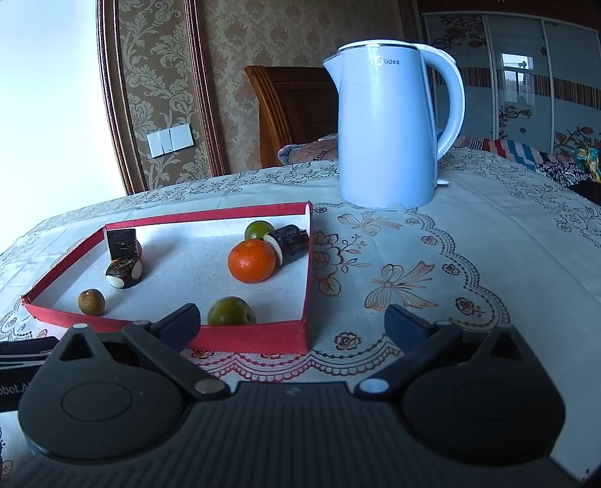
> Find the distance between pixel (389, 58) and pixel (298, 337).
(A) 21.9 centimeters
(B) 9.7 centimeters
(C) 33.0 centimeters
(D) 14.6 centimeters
C
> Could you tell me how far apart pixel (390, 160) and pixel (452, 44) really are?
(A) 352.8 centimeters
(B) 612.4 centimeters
A
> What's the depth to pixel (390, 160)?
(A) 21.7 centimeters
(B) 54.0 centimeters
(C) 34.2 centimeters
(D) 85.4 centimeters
C
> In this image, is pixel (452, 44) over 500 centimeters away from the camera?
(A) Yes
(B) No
B
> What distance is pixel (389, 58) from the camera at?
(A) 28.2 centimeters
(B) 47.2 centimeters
A
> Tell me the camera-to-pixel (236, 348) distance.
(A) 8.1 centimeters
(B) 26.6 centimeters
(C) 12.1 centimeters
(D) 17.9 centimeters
D
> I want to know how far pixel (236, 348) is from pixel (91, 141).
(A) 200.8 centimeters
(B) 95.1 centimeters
B
